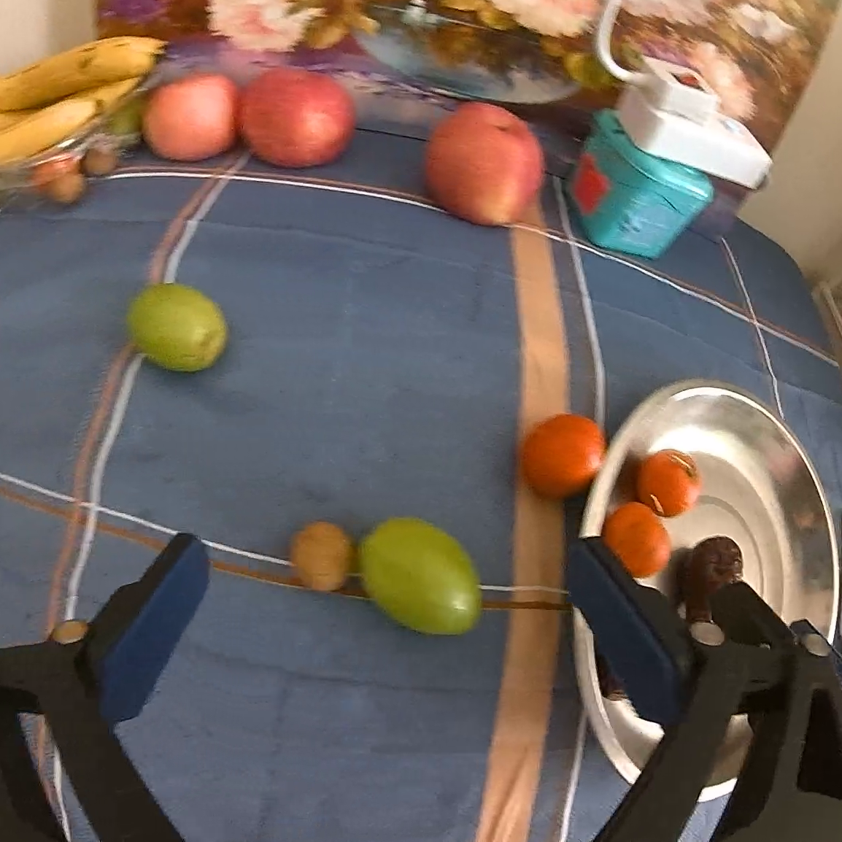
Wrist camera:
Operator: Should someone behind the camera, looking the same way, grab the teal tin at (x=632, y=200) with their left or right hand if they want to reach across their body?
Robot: left
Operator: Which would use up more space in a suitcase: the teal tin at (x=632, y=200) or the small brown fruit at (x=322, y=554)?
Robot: the teal tin
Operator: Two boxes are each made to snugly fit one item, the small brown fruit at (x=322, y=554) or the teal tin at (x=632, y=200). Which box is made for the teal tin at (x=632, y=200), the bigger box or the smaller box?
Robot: the bigger box
